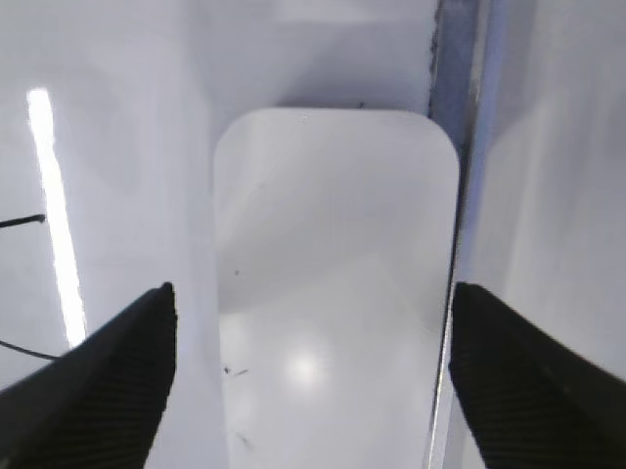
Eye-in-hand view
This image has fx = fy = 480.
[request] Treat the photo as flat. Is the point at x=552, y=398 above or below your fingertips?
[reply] Below.
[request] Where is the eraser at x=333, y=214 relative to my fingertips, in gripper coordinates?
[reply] 6 mm to the right, 25 mm up and 8 mm forward.
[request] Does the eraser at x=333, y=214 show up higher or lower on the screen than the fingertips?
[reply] Higher.
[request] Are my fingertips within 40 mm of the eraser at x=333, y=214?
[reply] Yes.
